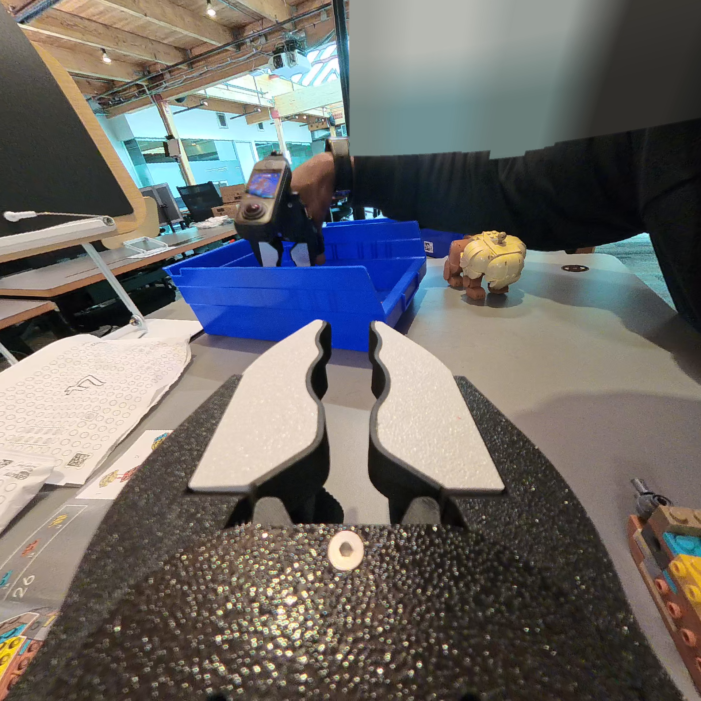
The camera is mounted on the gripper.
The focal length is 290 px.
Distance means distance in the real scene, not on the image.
From point (145, 669) to point (87, 211) it is 53.5 cm.
A string stretched from point (669, 250) to point (390, 430) would measure 33.9 cm.
In this image, the depth of point (390, 430) is roughly 7.5 cm.
Measured point to point, point (441, 407) and point (568, 290) are 42.0 cm apart.
The image puts point (441, 407) at a depth of 8.2 cm.
Relative to the camera, point (145, 669) sits at a depth of 3.7 cm.
The distance between the lens and point (669, 250) is 25.5 cm.
The camera's distance to point (568, 290) comes out to 39.3 cm.
